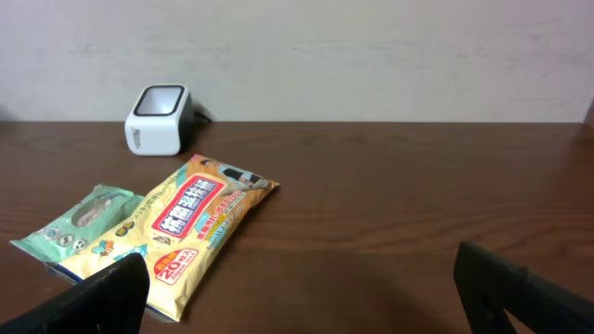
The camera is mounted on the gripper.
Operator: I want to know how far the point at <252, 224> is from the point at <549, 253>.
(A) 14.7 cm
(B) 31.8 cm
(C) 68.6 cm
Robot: (B) 31.8 cm
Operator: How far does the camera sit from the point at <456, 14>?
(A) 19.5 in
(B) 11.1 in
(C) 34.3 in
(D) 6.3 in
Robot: (A) 19.5 in
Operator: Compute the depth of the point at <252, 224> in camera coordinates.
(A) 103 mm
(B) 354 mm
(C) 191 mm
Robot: (B) 354 mm
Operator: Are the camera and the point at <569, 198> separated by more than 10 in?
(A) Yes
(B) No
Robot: (A) Yes
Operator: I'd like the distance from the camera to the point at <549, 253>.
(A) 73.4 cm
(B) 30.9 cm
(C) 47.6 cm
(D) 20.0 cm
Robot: (B) 30.9 cm
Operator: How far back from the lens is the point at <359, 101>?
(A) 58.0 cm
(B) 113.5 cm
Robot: (A) 58.0 cm
